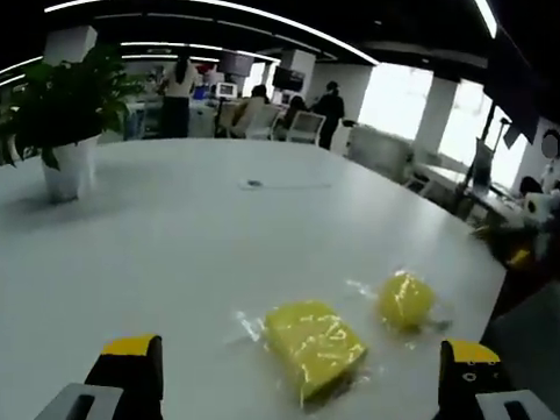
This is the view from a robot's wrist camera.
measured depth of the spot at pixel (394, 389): 7.3 in
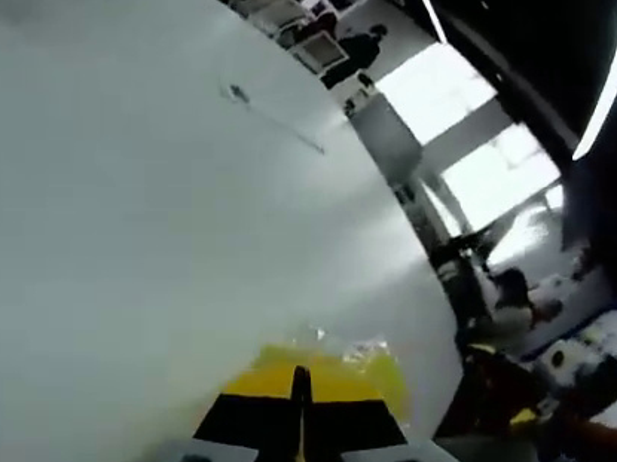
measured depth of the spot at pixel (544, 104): 119.5 in
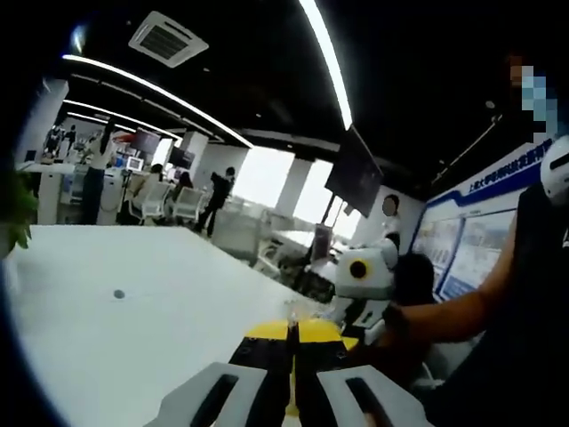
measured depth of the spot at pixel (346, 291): 8.9 in
